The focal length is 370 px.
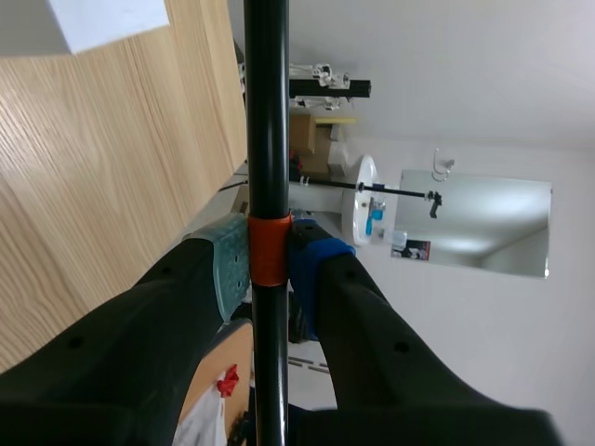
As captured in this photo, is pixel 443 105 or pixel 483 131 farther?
pixel 483 131

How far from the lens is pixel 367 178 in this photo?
2.27 m

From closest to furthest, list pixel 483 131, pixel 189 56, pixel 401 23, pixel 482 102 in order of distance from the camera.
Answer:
pixel 189 56
pixel 401 23
pixel 482 102
pixel 483 131

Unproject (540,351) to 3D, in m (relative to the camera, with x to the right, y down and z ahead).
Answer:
(1.393, 0.768, 2.107)

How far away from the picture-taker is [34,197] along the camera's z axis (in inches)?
11.81

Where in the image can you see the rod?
[267,121]

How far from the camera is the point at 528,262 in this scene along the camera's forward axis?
2.21m

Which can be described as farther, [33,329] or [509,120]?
[509,120]

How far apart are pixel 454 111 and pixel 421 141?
0.44 metres

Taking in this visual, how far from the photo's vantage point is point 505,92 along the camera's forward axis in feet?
5.95

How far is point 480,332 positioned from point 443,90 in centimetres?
144.6

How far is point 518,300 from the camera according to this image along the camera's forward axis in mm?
2190

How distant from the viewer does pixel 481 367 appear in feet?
7.13

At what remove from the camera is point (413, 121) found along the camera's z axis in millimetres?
2275

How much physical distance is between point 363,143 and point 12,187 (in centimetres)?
248.6

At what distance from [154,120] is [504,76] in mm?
1792

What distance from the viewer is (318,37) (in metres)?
1.70

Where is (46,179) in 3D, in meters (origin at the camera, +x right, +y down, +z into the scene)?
(-0.220, -0.035, 0.307)
